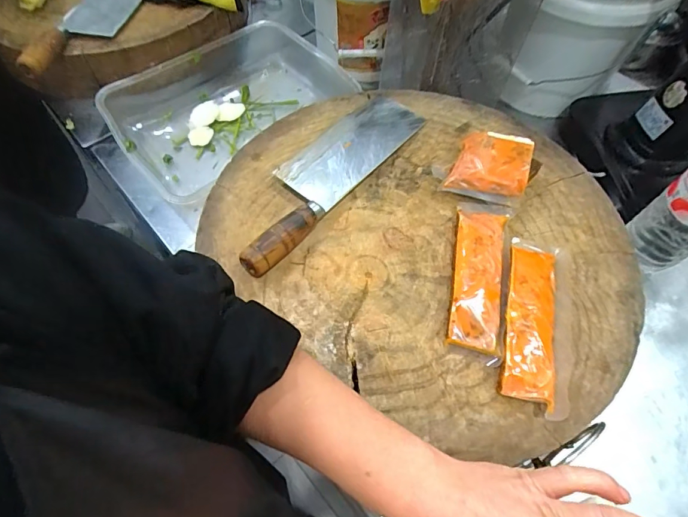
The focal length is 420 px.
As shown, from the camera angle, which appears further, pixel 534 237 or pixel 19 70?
pixel 19 70

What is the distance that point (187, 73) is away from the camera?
2.212ft

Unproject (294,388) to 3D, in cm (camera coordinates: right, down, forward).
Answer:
(-3.4, 8.6, 27.5)

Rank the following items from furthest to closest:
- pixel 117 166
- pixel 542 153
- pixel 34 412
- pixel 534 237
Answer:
pixel 117 166 → pixel 542 153 → pixel 534 237 → pixel 34 412

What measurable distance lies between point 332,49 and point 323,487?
41.18 inches

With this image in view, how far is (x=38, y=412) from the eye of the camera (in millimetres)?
154

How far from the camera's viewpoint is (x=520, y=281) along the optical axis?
0.411 metres

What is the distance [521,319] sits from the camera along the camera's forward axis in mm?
391

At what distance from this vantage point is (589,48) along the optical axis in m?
0.585

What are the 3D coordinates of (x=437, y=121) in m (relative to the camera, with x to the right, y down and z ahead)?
(0.117, -0.175, 0.544)

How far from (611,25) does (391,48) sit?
0.923ft

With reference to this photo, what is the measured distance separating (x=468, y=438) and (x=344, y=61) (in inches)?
23.31

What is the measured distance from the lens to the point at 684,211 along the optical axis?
1.523 feet

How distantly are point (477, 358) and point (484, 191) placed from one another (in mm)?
181

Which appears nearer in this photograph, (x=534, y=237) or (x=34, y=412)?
(x=34, y=412)

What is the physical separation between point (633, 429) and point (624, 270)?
0.566 feet

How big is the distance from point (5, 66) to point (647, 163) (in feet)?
3.149

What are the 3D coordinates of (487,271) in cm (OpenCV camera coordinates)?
(13.8, 1.3, 41.9)

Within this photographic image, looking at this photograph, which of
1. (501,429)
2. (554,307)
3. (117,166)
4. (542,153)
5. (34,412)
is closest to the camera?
(34,412)

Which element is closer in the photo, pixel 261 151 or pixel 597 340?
pixel 597 340

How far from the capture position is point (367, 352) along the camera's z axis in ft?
1.283

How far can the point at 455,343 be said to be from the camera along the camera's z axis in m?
0.391

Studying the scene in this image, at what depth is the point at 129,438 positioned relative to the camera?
17.9 cm
